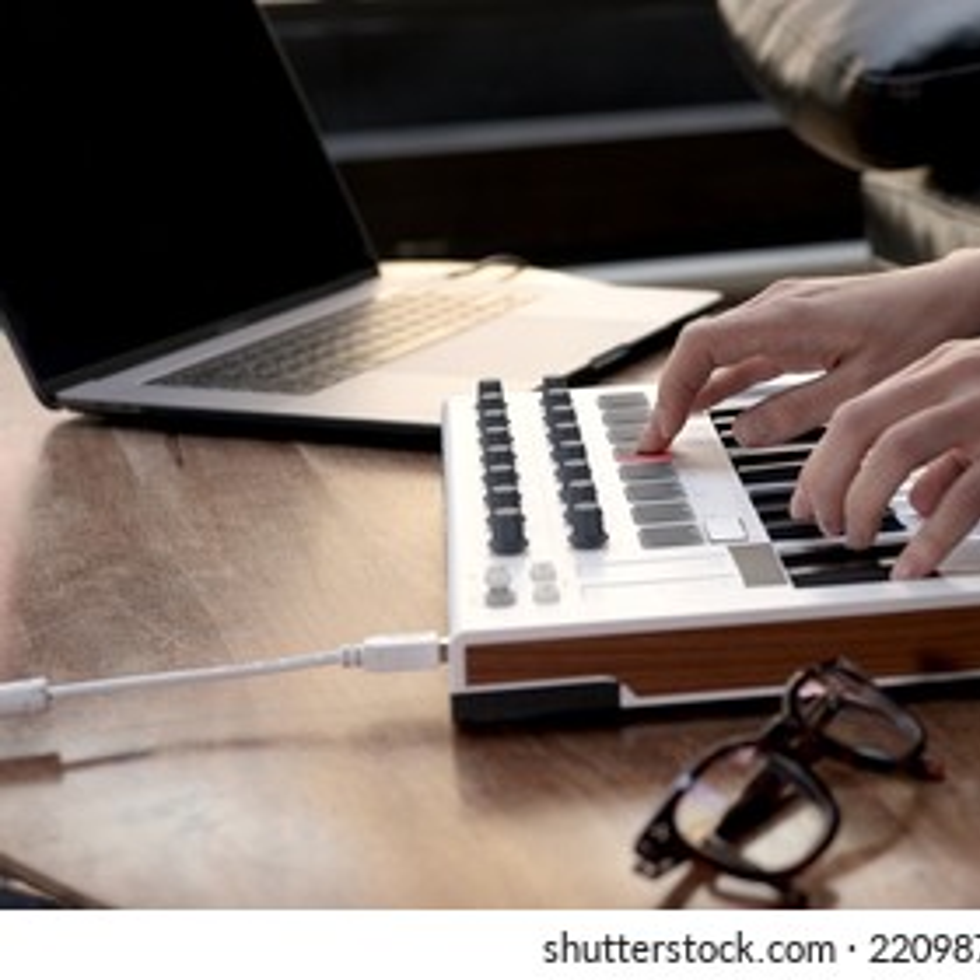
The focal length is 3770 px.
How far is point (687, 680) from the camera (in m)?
1.193
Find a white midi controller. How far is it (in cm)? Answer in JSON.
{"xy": [691, 572], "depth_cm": 123.0}
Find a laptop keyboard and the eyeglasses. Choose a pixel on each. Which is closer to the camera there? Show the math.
Laptop keyboard: pixel (344, 341), depth ~ 168.5 cm
Eyeglasses: pixel (782, 782), depth ~ 111.4 cm
Compare the depths: 111.4 < 168.5
Answer: eyeglasses
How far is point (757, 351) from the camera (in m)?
1.388
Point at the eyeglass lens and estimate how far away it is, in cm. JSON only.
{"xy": [754, 813], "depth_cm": 110.8}
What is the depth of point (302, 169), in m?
1.818
